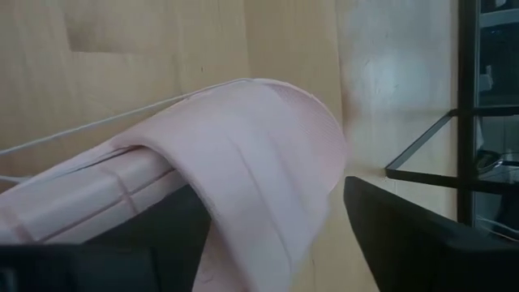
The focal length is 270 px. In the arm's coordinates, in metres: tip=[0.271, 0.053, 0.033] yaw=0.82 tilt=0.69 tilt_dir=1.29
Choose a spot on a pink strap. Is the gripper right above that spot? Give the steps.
Pink strap: pixel (268, 154)
Where the gripper would land: (280, 190)
Offset right in the image: about -0.004 m
Offset up in the image: about 0.015 m
Image right, in the arm's axes = (cos(yaw), sin(yaw)) = (cos(0.82), sin(0.82)) = (0.682, 0.731)
Image up, in the arm's axes = (-sin(yaw), cos(yaw)) = (-0.731, 0.682)
Move = offset right * image right + offset up * image up = -0.004 * (0.682, 0.731) + 0.015 * (-0.731, 0.682) = (-0.014, 0.007) m
Target = tip + move = (0.271, 0.053) + (-0.014, 0.007) = (0.257, 0.060) m
Distance to move = sqrt((-0.014)^2 + 0.007^2) = 0.016 m
Lined up (within 0.02 m)? 0.016 < 0.02, so yes
